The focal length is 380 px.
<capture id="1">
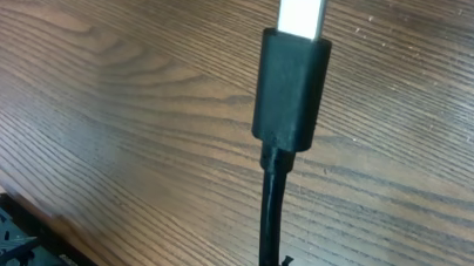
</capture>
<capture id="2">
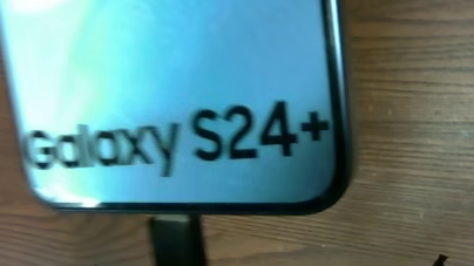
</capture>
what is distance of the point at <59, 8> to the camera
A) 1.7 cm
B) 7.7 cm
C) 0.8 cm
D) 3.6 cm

B

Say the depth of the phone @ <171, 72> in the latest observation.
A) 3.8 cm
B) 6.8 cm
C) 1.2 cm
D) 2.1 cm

B

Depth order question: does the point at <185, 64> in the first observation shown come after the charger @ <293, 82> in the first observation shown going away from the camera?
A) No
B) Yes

B

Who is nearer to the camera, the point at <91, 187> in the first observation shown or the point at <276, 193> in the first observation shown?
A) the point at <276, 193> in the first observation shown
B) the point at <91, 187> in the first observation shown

A

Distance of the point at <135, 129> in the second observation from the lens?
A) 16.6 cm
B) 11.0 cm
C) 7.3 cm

C

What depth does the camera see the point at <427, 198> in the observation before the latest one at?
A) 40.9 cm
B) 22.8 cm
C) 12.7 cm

B

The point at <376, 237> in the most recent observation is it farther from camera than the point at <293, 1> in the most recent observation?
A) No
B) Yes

B

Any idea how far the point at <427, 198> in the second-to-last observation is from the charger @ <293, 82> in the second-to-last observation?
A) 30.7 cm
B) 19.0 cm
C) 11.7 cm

B

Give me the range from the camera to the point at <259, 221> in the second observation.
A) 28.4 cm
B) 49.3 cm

A

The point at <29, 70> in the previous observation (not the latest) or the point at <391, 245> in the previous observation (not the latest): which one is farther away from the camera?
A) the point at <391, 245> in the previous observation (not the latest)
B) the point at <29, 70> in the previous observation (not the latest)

B

